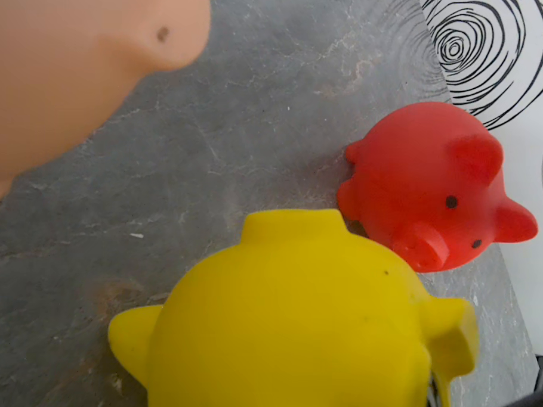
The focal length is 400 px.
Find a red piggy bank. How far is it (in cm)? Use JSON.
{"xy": [426, 199], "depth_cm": 24.4}
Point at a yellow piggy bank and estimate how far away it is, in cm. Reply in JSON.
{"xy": [299, 343], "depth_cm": 9.6}
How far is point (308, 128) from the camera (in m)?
0.294
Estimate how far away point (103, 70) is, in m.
0.079
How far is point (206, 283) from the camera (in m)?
0.114
